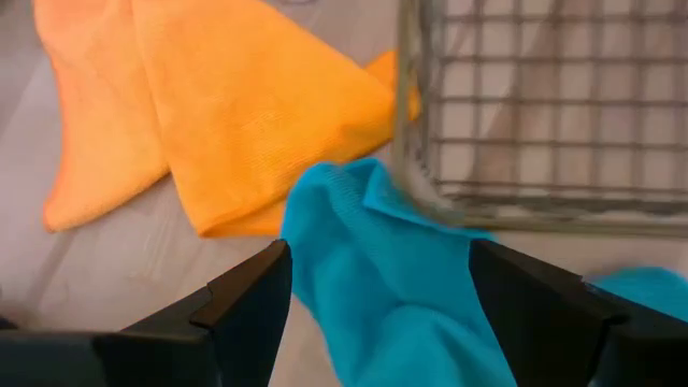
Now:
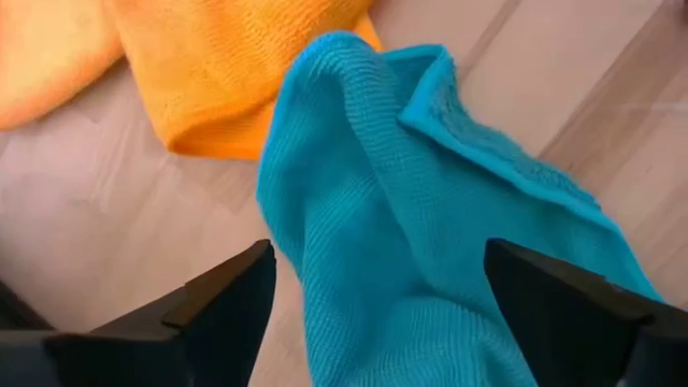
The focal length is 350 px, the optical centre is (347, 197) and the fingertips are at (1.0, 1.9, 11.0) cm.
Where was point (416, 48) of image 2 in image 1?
[362, 161]
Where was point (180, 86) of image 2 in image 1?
[209, 194]
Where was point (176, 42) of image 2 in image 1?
[207, 169]
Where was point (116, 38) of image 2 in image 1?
[167, 160]
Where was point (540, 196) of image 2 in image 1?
[453, 232]
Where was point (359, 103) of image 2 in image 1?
[339, 201]
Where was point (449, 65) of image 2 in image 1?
[384, 168]
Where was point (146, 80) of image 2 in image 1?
[184, 188]
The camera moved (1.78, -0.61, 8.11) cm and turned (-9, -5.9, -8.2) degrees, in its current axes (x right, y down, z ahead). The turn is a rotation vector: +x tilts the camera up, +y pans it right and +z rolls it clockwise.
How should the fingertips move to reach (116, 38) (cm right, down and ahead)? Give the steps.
Same point in image 1: (167, 160)
Lens distortion: small
Without the rotation = (167, 160) rotated by (9, 5.9, 8.2) degrees = (216, 83)
Parallax in x = 216 − 116 = 100 px
Pixels from centre = 216 − 347 = -131 px
Depth = (focal length × move right − pixels from centre × move ahead) / parallax = (350 × 1.78 − (-131) × 8.11) / 100 = (623 − (-1062.41)) / 100 = 1685.41 / 100 = 16.9 cm
Right of the camera ≈ -11.3 cm
Down from the camera ≈ -7.8 cm
From the fingertips = (right, down, depth) − fingertips = (-11.3, -7.8, 16.9) − (1.0, 1.9, 11.0) = (-12.3, -9.7, 5.9) cm
If I closed now, would that point be between the fingertips? no
